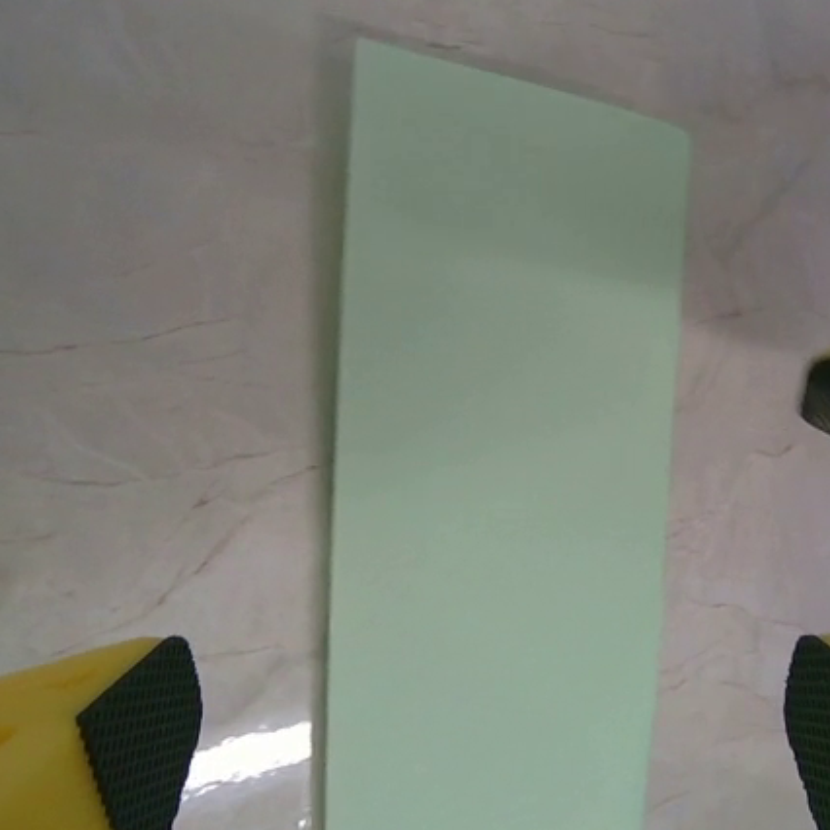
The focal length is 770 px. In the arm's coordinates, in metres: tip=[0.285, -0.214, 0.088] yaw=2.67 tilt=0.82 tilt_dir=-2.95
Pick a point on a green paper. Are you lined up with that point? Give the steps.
Green paper: at (515, 242)
Where the gripper would land if lowered straight down: (253, 573)
Offset right in the picture ≈ 0.065 m
Offset up in the picture ≈ 0.070 m
Picture right, in the arm's axes = (cos(yaw), sin(yaw)) = (cos(2.67), sin(2.67)) = (-0.891, 0.454)
Picture up, in the arm's axes = (-sin(yaw), cos(yaw)) = (-0.454, -0.891)
Move = offset right · picture right + offset up · picture up = 0.065 · (-0.891, 0.454) + 0.070 · (-0.454, -0.891) = (-0.090, -0.033) m
Target = tip + move = (0.285, -0.214) + (-0.090, -0.033) = (0.195, -0.247) m
Distance to move = √((-0.090)² + (-0.033)²) = 0.096 m
Lined up (within 0.02 m)? 0.096 ≥ 0.02, so no
